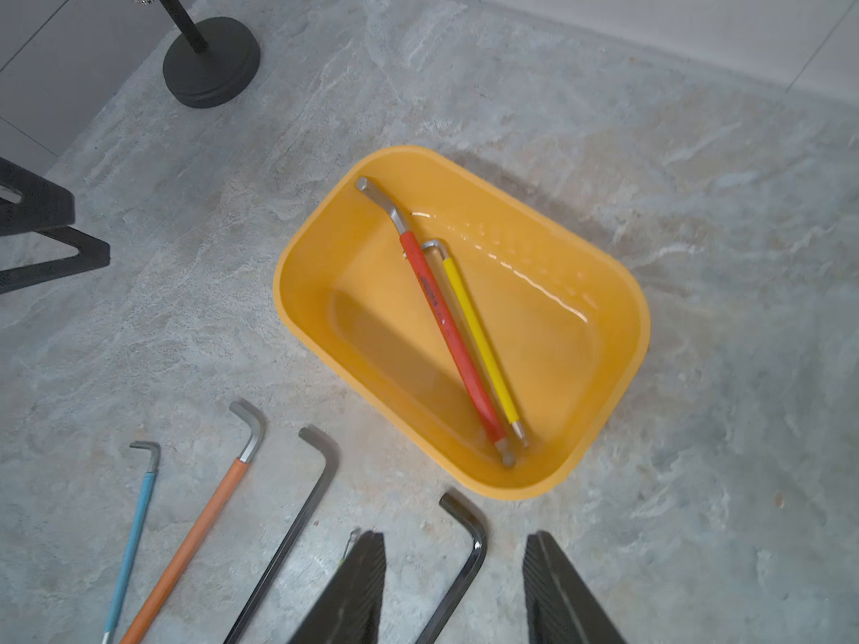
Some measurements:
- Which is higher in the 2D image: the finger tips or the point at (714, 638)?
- The finger tips are higher in the 2D image.
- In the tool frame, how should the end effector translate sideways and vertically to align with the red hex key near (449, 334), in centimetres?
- You'd move 0.8 cm left and 4.3 cm down.
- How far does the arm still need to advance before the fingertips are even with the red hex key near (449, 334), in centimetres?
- 20.3 cm more.
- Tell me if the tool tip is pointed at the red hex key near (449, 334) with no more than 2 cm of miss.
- Nope.
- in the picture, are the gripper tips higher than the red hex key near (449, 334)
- Nope.
